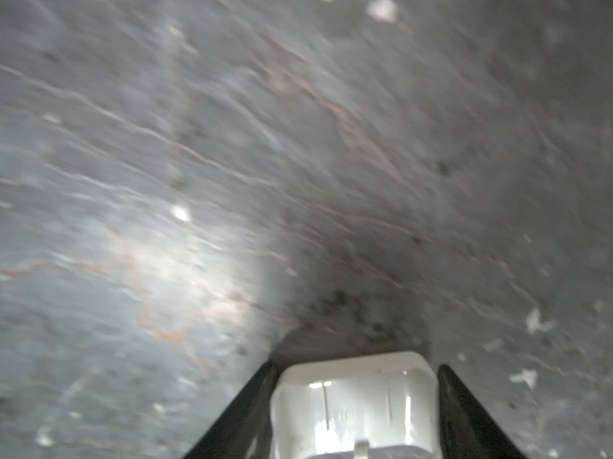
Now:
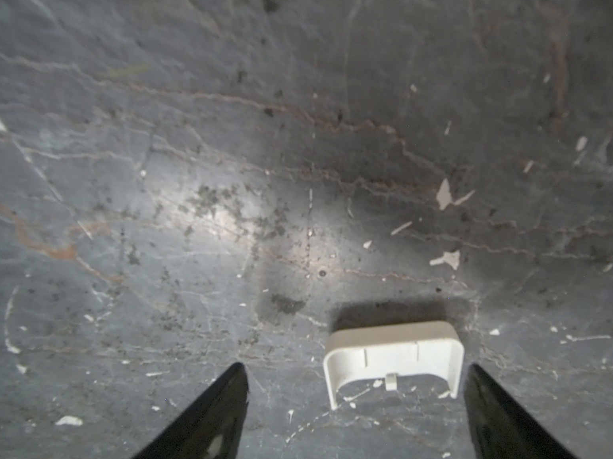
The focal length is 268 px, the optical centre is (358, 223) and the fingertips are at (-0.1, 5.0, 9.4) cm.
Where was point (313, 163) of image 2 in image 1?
[437, 282]
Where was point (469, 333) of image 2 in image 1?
[531, 453]
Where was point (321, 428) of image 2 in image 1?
out of view
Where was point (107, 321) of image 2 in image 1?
[178, 413]
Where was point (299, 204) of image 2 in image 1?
[414, 315]
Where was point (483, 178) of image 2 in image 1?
[564, 310]
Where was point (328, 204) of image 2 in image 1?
[439, 318]
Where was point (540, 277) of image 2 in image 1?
[597, 401]
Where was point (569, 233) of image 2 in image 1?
out of view
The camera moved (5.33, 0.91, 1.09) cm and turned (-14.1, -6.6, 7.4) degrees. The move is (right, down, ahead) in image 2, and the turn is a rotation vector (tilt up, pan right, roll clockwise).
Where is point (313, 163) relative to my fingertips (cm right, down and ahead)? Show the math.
Same point in image 1: (437, 282)
Lens distortion: small
Corrected for the turn = (437, 282) rotated by (14.1, 6.6, -7.4) degrees = (473, 203)
Shift in x = 473 − 313 = 160 px
Pixels from centre = 473 − 358 = 115 px
Depth = (focal length × move right − pixels from centre × move ahead) / shift = (268 × 5.33 − 115 × 1.09) / 160 = (1428.44 − 125.35) / 160 = 1303.09 / 160 = 8.1 cm
Right of the camera = (x − centre x) × depth / focal length = (313 − 358) × 8.1 / 268 = -1.4 cm
Down from the camera = (y − centre y) × depth / focal length = (163 − 223) × 8.1 / 268 = -1.8 cm
Offset = (right, down, depth) − fingertips = (-1.4, -1.8, 8.1) − (-0.1, 5.0, 9.4) = (-1.3, -6.8, -1.3) cm
If I closed now, would that point be between the fingertips? no
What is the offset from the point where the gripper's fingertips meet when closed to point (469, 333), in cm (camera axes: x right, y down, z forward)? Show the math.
Same point in image 1: (531, 453)
Lens distortion: small
Corrected for the turn = (531, 453) rotated by (14.1, 6.6, -7.4) degrees = (570, 348)
Shift in x = 570 − 469 = 101 px
Pixels from centre = 570 − 358 = 212 px
Depth = (focal length × move right − pixels from centre × move ahead) / shift = (268 × 5.33 − 212 × 1.09) / 101 = (1428.44 − 231.08) / 101 = 1197.36 / 101 = 11.9 cm
Right of the camera ≈ 5.0 cm
Down from the camera ≈ 4.6 cm
Offset = (right, down, depth) − fingertips = (5.0, 4.6, 11.9) − (-0.1, 5.0, 9.4) = (5.1, -0.4, 2.5) cm
If I closed now, would that point be between the fingertips? no
